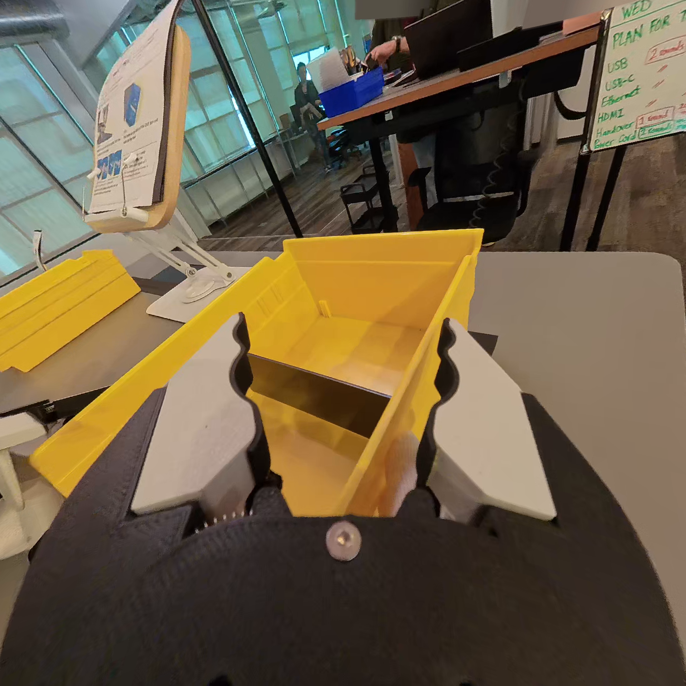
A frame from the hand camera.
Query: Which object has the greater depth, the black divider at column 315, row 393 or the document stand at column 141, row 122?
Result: the document stand
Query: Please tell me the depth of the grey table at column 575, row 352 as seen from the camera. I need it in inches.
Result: 9.1 in
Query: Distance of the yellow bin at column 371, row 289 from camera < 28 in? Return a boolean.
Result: true
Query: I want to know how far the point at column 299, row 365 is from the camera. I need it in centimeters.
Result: 31.6 cm
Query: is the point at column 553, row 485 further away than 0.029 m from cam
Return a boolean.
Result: true
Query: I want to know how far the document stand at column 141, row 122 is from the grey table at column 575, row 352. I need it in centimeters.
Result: 57.5 cm
